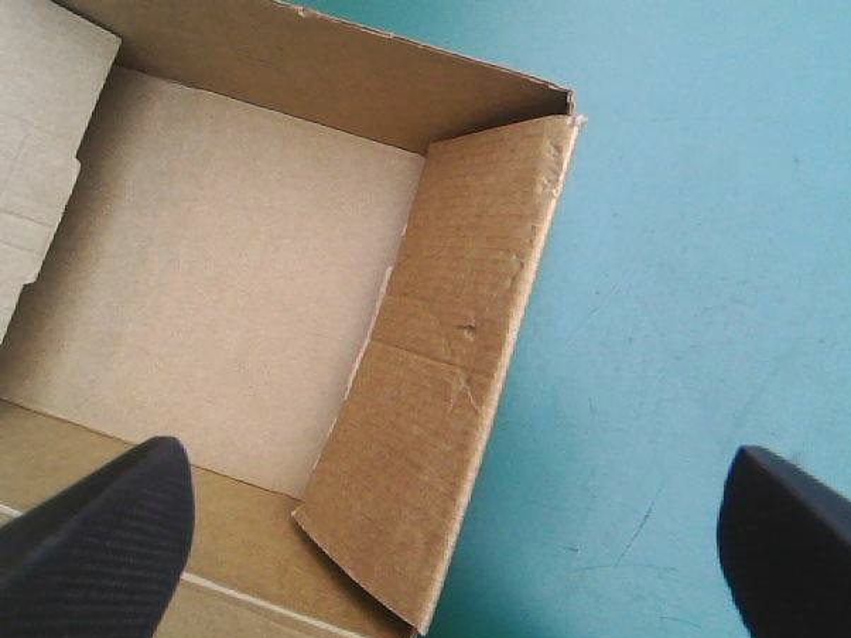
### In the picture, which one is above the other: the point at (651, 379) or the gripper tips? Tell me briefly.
In the picture, the point at (651, 379) is above the gripper tips.

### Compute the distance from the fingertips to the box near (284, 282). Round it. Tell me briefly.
It measures 24 cm.

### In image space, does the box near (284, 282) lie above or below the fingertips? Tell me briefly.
In the 2D image, the box near (284, 282) is above the fingertips.

